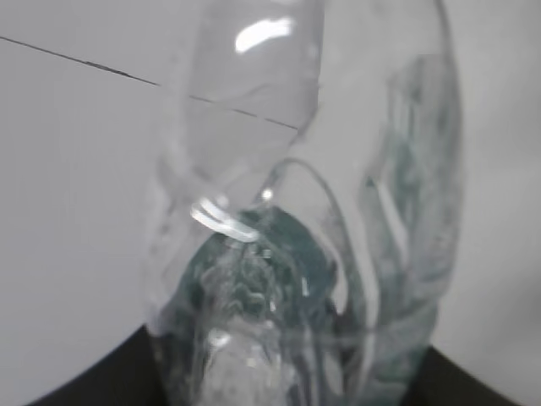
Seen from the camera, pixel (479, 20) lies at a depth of 29 cm.
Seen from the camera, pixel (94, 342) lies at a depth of 34 cm.
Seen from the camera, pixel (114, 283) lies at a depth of 35 cm.
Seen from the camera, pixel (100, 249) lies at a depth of 35 cm.
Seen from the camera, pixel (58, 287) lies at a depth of 34 cm.
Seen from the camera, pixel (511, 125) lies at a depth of 24 cm.
